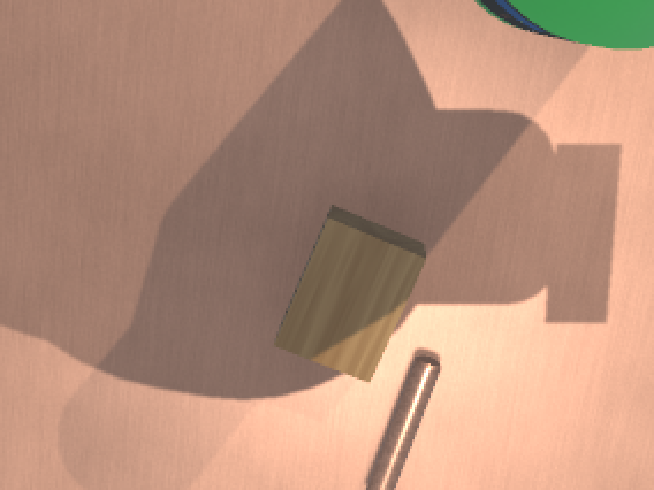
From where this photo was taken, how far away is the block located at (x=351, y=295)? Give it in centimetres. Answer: ~22.4 cm
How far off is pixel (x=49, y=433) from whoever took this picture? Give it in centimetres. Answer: ~25.3 cm
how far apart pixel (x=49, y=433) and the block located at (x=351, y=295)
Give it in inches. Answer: ~3.4 in
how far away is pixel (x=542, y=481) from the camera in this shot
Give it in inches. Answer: ~9.8 in
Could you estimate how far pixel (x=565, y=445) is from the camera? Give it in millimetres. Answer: ~246 mm
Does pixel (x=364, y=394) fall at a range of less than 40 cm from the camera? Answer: yes
